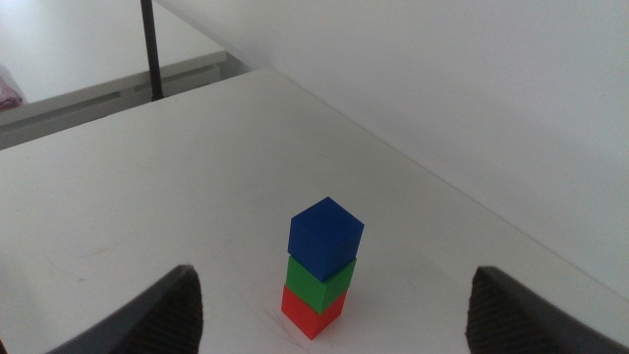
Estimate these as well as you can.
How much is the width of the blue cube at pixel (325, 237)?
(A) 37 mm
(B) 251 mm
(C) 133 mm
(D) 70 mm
D

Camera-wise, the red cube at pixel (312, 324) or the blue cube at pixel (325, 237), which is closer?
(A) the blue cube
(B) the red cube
A

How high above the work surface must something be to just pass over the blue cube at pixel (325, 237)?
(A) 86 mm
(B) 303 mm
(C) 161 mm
C

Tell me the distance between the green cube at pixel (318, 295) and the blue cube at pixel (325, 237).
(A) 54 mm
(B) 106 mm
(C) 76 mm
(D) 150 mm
C

